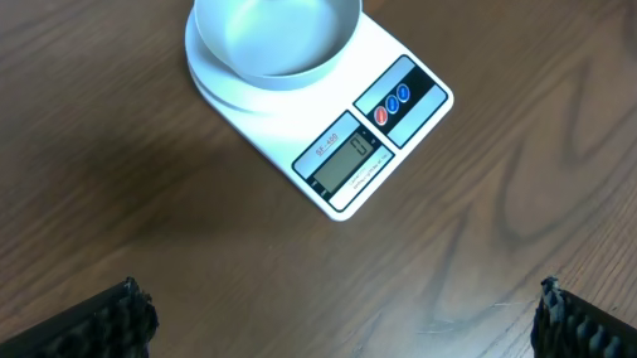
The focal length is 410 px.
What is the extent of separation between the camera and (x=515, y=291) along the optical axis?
12.63 inches

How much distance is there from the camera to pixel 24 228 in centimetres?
33.9

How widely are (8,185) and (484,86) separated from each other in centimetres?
41.6

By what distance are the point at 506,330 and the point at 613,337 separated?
27.7cm

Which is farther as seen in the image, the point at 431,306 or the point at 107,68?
the point at 107,68

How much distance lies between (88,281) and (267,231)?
0.463 ft

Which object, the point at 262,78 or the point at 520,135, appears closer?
the point at 262,78

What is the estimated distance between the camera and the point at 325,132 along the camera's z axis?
0.33 m

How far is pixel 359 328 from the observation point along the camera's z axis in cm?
31.6

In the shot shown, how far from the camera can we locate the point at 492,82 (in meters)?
0.37

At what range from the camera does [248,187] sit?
0.34 m

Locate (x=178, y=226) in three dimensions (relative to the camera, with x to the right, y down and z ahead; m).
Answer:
(-0.112, 0.038, 0.338)

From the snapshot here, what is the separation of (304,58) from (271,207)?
124mm

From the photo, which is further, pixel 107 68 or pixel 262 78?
pixel 107 68

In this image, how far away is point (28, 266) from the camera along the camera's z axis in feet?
1.09

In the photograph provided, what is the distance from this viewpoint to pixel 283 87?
0.999 feet

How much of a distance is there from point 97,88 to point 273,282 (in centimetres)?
23.1

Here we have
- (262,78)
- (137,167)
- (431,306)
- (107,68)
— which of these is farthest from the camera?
(107,68)

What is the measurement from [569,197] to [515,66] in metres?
0.13

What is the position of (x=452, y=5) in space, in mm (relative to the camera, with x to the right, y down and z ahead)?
(132, -171, 388)

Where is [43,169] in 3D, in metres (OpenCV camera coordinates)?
(-0.227, -0.008, 0.351)

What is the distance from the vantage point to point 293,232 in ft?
1.10

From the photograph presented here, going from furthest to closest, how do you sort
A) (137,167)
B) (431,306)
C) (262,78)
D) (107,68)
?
(107,68), (137,167), (431,306), (262,78)
